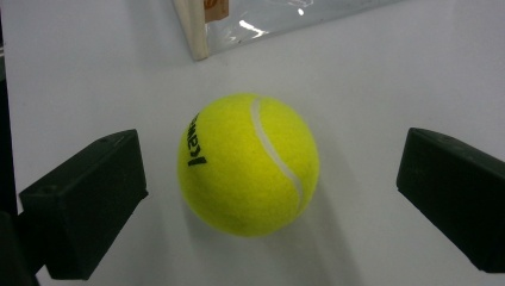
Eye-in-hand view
Operator: With the gripper opened to 25 millimetres, will the round yellow felt tennis ball fit between the fingers? Write 1 for yes and 0 for no.
Robot: 0
